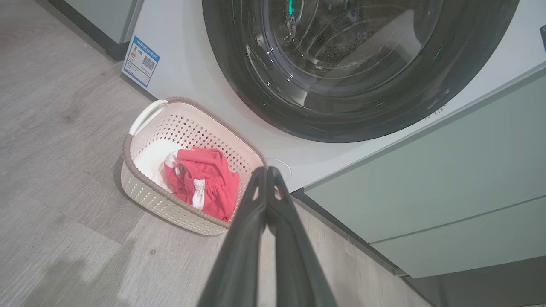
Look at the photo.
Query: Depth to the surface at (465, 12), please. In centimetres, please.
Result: 30.0 centimetres
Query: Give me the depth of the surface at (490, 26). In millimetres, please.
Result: 295 millimetres
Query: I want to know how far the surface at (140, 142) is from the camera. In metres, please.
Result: 0.425 metres
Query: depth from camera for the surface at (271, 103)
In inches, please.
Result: 18.2 inches
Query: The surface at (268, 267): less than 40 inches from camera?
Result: yes
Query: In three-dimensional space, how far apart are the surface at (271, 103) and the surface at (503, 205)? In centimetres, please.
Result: 76.4 centimetres
